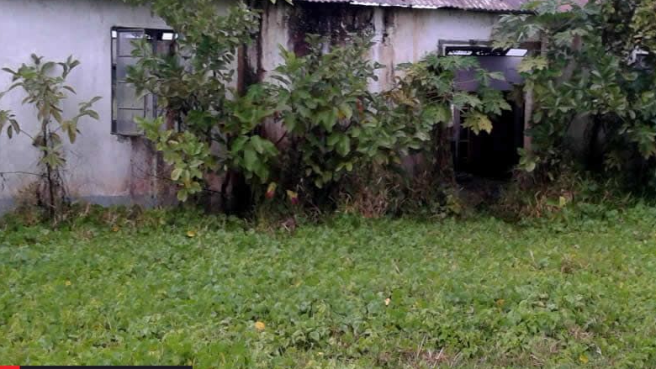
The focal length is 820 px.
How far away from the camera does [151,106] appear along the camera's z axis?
8.79 metres

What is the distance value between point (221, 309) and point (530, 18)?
16.5 ft

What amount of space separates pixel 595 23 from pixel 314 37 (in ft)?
10.1

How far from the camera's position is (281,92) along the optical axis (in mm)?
8207

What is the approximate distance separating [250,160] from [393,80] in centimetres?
199

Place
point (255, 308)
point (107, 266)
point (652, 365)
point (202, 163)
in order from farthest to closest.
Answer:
point (202, 163) → point (107, 266) → point (255, 308) → point (652, 365)

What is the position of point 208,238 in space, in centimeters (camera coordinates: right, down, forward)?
(-111, 50, 772)

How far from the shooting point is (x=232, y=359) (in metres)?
4.72

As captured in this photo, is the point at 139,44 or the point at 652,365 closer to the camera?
the point at 652,365

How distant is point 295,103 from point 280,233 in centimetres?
128

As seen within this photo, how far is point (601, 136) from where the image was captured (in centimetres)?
946

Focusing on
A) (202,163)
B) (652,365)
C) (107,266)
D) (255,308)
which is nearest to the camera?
(652,365)

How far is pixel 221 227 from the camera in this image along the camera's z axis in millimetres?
8199

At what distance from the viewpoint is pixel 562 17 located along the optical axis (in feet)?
28.5

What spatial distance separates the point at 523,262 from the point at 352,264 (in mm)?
1504

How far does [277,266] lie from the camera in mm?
6764

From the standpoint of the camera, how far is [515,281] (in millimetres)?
6282

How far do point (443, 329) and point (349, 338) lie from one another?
610mm

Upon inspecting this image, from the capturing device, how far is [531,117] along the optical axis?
891 cm

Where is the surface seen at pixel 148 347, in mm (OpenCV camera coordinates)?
(-1021, 930, 4806)

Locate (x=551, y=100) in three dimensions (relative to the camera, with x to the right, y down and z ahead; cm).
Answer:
(237, -89, 854)

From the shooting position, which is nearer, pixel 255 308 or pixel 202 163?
pixel 255 308

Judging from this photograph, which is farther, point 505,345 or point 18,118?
point 18,118
